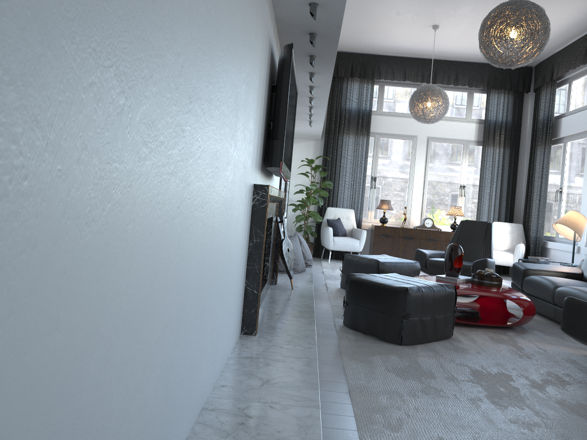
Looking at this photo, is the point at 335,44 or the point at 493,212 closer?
the point at 335,44

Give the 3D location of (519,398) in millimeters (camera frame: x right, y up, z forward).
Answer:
(1075, -948, 2420)

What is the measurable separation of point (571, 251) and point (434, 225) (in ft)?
6.18

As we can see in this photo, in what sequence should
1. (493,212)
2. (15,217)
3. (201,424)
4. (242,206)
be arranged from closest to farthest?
(15,217)
(201,424)
(242,206)
(493,212)

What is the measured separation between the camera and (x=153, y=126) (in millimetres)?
903

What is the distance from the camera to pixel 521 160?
26.5 feet

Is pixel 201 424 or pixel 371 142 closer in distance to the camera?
pixel 201 424

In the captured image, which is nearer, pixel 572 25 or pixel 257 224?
pixel 257 224

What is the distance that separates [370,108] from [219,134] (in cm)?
678

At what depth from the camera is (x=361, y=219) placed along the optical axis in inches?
316

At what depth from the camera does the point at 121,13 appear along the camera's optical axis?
2.34ft

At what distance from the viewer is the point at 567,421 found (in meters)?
2.18

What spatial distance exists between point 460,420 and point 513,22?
2.85m

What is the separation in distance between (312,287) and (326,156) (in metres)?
4.15

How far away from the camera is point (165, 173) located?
100 cm

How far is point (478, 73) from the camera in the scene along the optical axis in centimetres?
795

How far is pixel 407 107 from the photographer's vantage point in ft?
26.8

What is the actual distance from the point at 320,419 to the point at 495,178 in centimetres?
717

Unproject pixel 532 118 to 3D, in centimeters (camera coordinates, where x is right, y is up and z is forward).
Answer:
(381, 130, 809)

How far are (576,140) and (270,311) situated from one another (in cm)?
552

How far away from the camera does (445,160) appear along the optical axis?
26.7ft

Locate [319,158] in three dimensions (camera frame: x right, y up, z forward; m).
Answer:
(0.41, 0.66, 8.18)

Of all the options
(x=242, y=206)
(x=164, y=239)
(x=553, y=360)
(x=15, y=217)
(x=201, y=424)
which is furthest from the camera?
(x=553, y=360)
